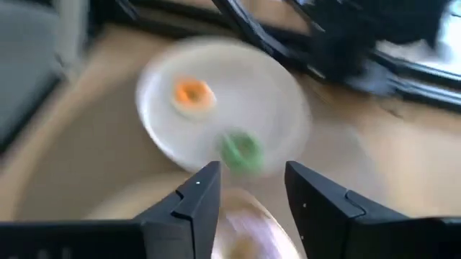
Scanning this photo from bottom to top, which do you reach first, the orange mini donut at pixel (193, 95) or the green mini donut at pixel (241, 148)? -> the green mini donut
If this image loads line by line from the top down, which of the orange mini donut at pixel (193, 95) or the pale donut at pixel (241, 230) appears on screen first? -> the orange mini donut
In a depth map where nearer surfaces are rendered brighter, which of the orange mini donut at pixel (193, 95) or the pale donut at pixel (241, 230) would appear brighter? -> the pale donut
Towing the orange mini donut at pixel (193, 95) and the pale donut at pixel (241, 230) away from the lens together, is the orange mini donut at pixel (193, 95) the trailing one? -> no
